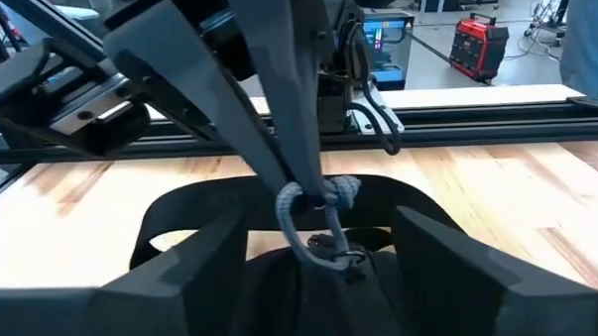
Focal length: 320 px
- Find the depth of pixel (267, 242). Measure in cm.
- approx. 25.6 cm
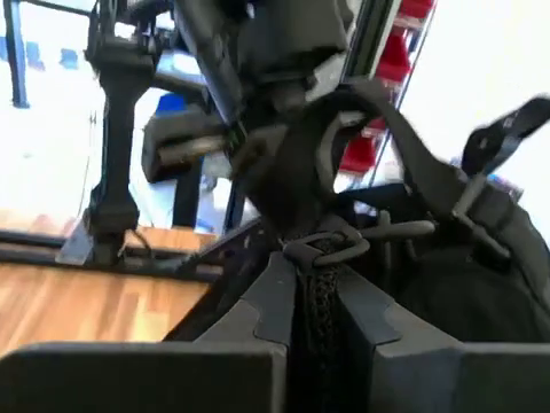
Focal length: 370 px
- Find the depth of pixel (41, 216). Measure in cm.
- approx. 79.8 cm
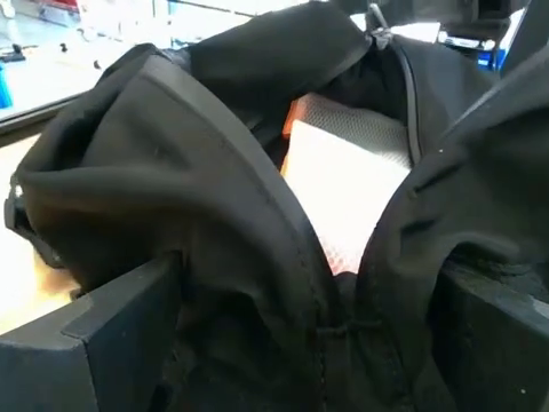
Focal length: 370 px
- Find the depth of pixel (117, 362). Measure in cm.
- approx. 7.2 cm
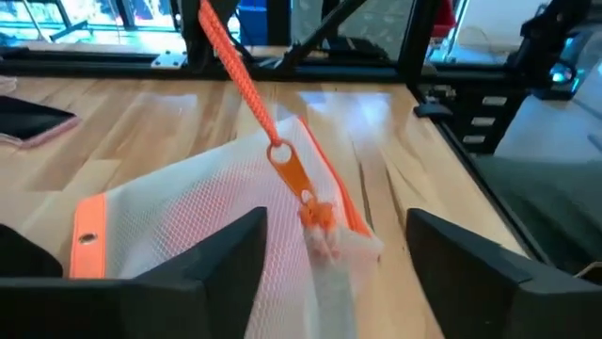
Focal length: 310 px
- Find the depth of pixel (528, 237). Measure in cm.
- approx. 28.9 cm
